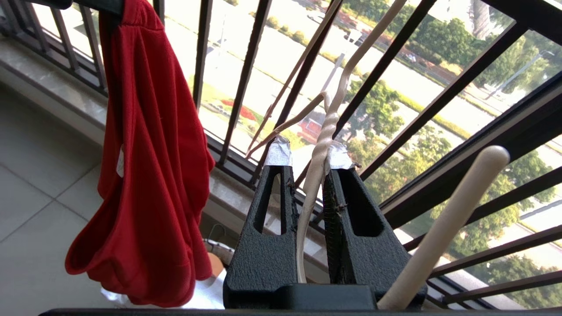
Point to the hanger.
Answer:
(325, 127)

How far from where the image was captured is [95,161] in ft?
3.937
